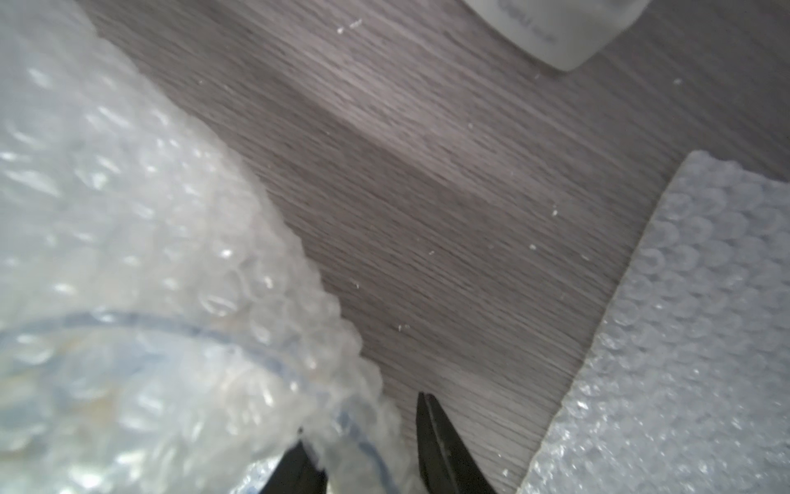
How far must the fingertips go to be at the bubble wrap at (673,417)? No need to be exact. Tell me briefly. I estimate 12 centimetres.
